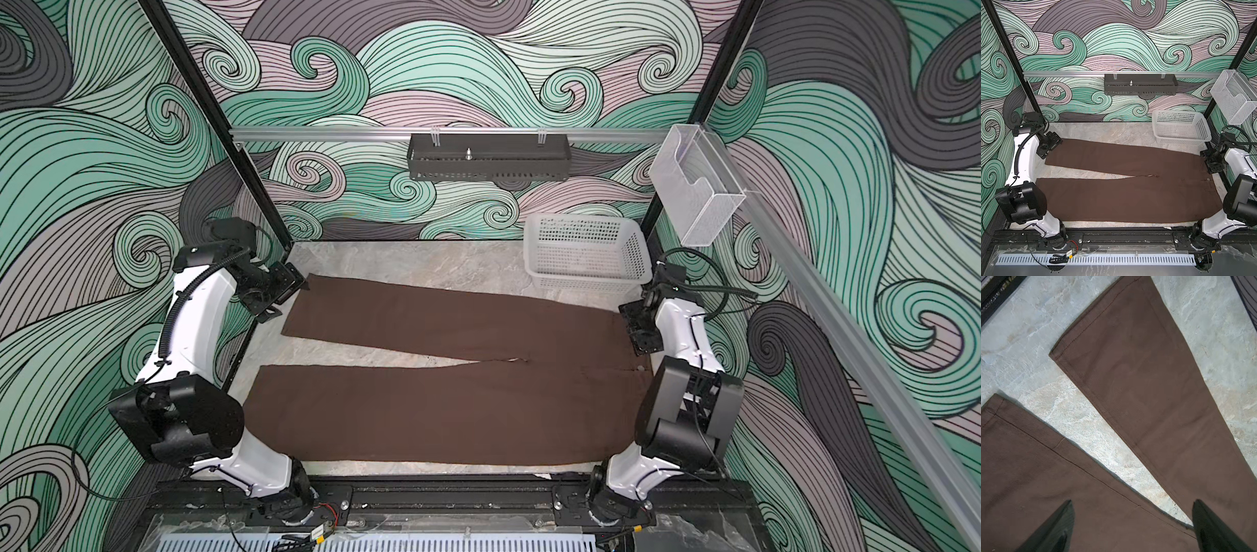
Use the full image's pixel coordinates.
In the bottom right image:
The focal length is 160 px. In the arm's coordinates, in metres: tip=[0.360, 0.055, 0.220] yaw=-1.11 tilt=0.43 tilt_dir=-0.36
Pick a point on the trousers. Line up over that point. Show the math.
Trousers: at (1154, 396)
Going straight down, the gripper lands at: (1095, 426)
Offset right in the image ≈ 0.119 m
Offset up in the image ≈ 0.051 m
Image right, in the arm's axes = (cos(yaw), sin(yaw)) = (cos(-1.11), sin(-1.11)) = (0.445, -0.896)
Image up, in the arm's axes = (-sin(yaw), cos(yaw)) = (0.896, 0.445)
Move = offset right · image right + offset up · image up = 0.119 · (0.445, -0.896) + 0.051 · (0.896, 0.445) = (0.099, -0.084) m
Goal = tip + move = (0.360, 0.055) + (0.099, -0.084) = (0.459, -0.029) m
Length of the move = √(0.099² + (-0.084)²) = 0.130 m
Already lined up (within 0.02 m)? 0.130 ≥ 0.02, so no
